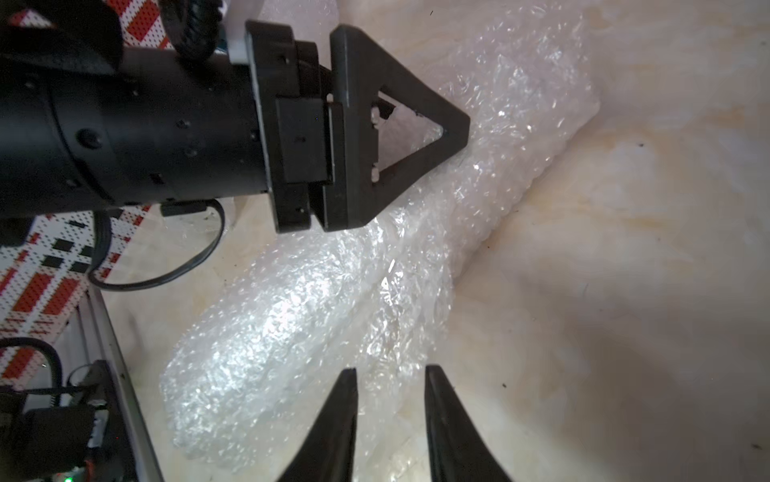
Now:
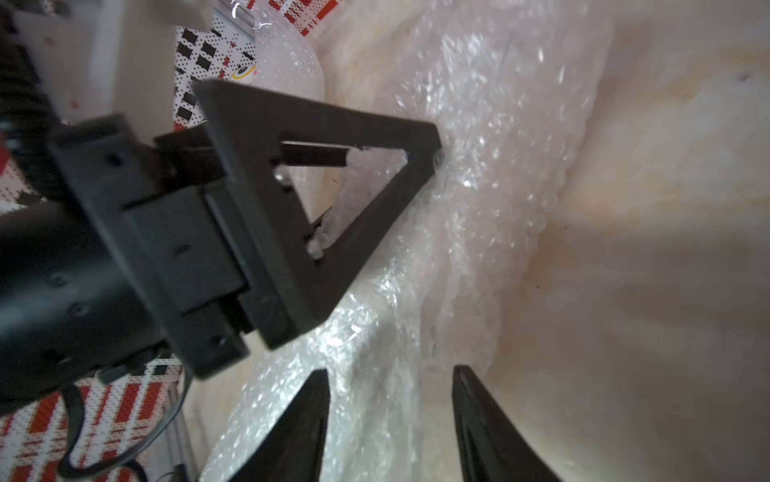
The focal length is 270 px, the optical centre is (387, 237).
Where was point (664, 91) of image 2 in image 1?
[599, 139]
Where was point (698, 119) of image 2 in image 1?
[611, 163]
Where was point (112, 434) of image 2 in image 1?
[9, 322]
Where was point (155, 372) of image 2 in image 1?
[73, 269]
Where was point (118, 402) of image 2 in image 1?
[21, 290]
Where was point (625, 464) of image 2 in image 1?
[513, 358]
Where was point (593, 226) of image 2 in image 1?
[534, 214]
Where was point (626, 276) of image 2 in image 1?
[544, 250]
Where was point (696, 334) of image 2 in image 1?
[571, 289]
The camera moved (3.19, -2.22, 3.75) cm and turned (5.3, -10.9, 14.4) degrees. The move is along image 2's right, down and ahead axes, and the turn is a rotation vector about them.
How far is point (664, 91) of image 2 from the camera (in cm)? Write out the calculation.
In image 1: (599, 139)
Lens distortion: small, but non-square pixels can throw off triangulation
Depth by eye ≈ 11.9 cm
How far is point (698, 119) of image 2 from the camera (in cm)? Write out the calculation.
In image 1: (611, 163)
Lens distortion: small, but non-square pixels can throw off triangulation
Depth by eye ≈ 10.9 cm
